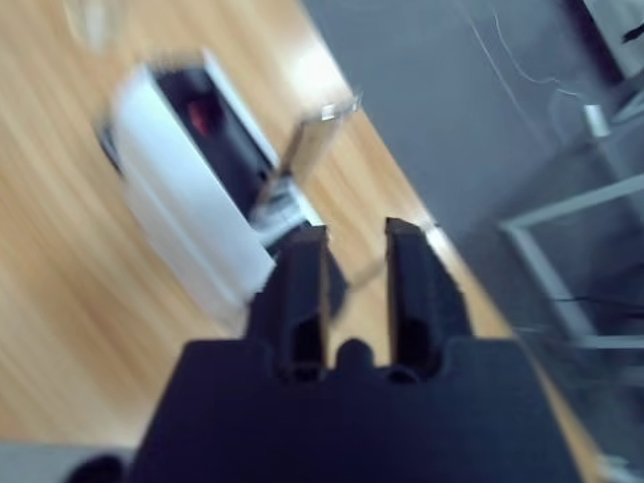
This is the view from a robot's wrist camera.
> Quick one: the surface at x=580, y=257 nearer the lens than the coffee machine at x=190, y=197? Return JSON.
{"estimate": false}
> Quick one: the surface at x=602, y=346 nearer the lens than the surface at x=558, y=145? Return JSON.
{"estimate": true}
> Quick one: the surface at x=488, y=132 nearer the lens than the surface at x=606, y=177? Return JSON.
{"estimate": true}
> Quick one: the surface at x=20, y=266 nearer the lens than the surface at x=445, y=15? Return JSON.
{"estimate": true}
